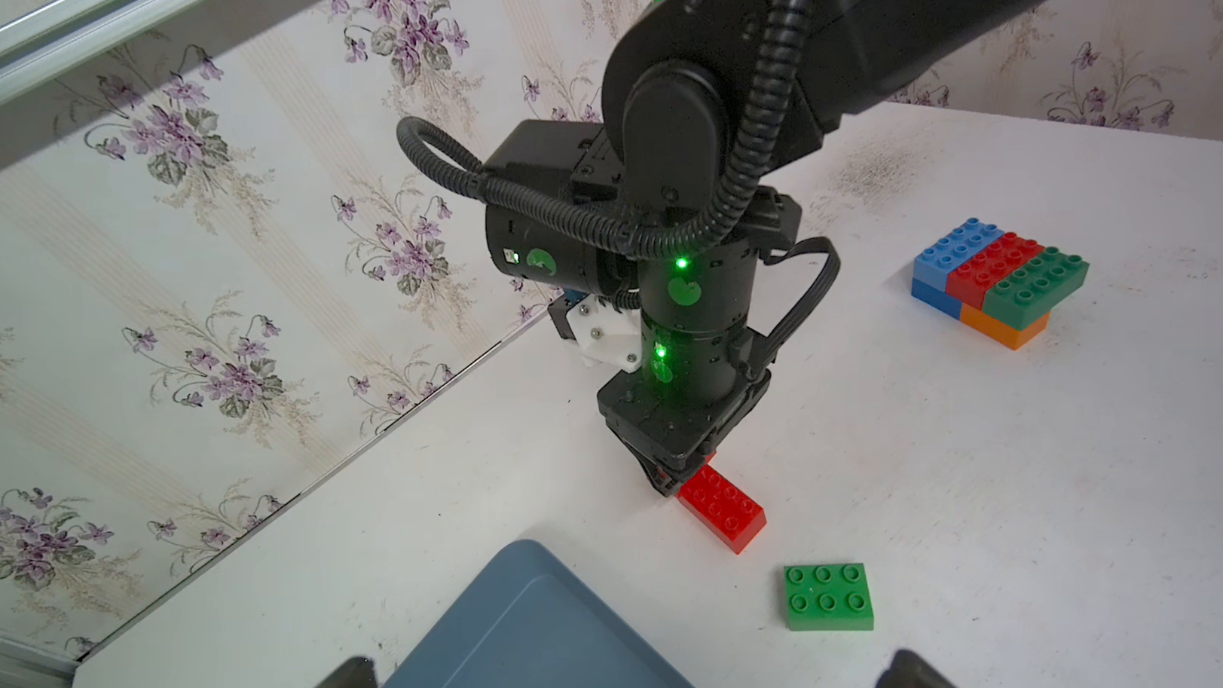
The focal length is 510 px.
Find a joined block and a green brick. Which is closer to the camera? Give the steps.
Joined block: pixel (1010, 251), depth: about 39.7 cm
Green brick: pixel (830, 602), depth: about 30.4 cm
Comparison: 30.4 < 39.7
Closer: green brick
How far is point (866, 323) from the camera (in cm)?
45.2
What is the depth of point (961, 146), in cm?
56.6
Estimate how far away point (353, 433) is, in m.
0.60
